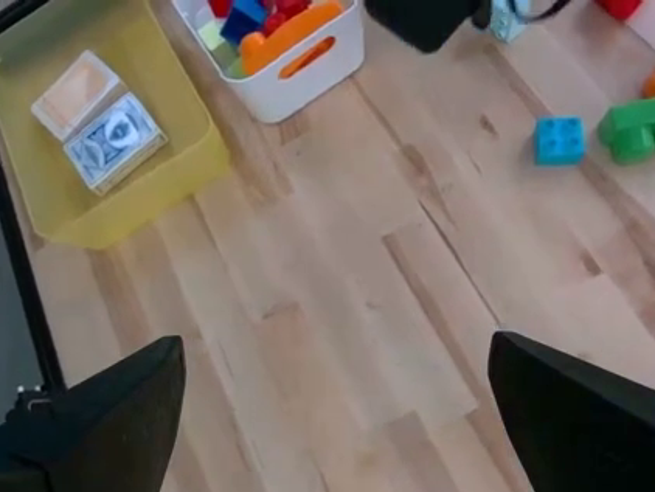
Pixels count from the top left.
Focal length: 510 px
**Question:** In an upside-down mirrored copy of this picture, flipped only top to bottom, which half holds the blue block located at x=561, y=148: right or left?
Options: right | left
**Answer:** right

**Question:** Which sideways direction, right or left, would bring the gripper nearer to the blue block located at x=561, y=148 as the camera sees it?
Options: left | right
**Answer:** right

